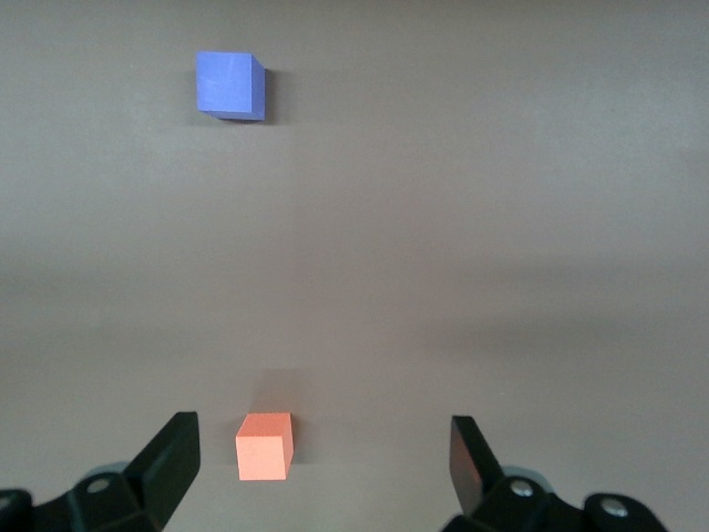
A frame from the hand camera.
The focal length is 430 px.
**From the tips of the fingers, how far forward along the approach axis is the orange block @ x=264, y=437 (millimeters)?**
359

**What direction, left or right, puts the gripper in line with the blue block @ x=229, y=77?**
left

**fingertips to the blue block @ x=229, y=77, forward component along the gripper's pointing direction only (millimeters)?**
321

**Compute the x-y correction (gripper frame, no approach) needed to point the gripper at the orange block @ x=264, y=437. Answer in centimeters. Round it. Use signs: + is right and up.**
-10, -20

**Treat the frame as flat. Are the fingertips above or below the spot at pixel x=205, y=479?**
above

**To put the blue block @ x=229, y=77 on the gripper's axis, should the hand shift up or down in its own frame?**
up

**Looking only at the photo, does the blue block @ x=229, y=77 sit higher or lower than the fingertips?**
higher

